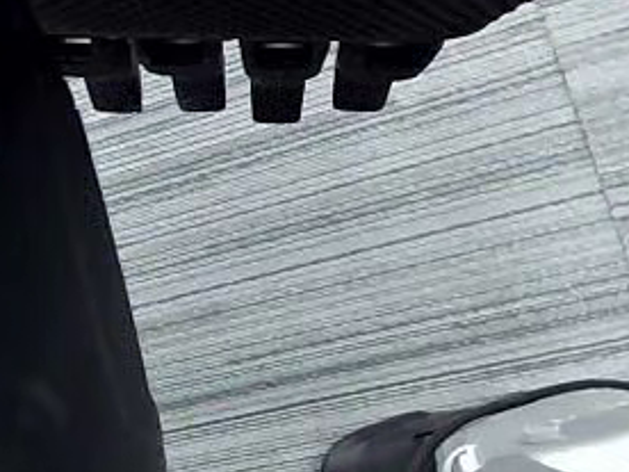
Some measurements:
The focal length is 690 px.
The spot at x=94, y=183 is at a depth of 6 centimetres.
The spot at x=397, y=147 is at a depth of 65 centimetres.
The spot at x=352, y=350 is at a depth of 62 centimetres.
